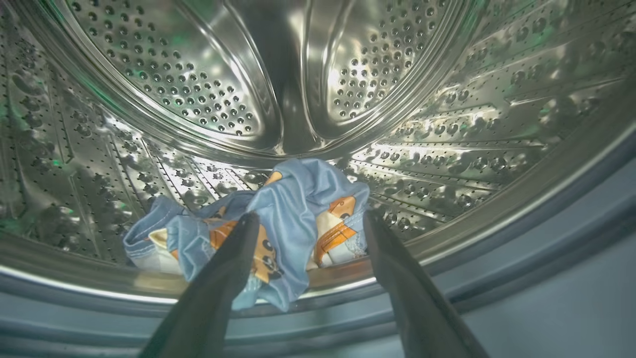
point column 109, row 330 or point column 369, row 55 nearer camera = point column 109, row 330
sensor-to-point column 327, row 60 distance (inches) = 11.8
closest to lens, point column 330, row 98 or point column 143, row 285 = point column 143, row 285
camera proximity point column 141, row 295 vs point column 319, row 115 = point column 141, row 295
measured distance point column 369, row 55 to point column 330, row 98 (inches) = 2.8
